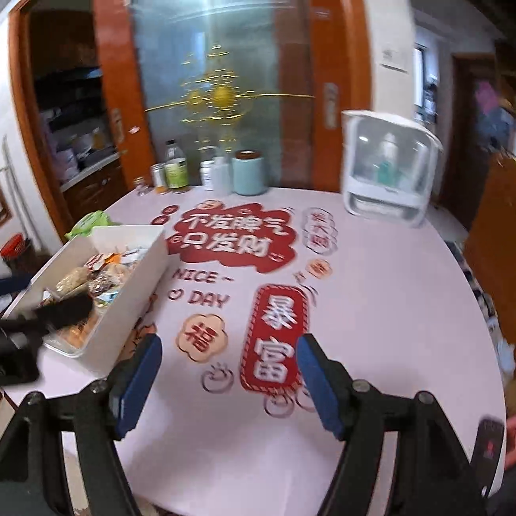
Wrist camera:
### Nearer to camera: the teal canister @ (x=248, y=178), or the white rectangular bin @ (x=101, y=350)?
The white rectangular bin.

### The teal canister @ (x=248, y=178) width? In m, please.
0.103 metres.

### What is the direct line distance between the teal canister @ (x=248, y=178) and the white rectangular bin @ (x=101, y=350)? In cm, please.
62.9 centimetres.

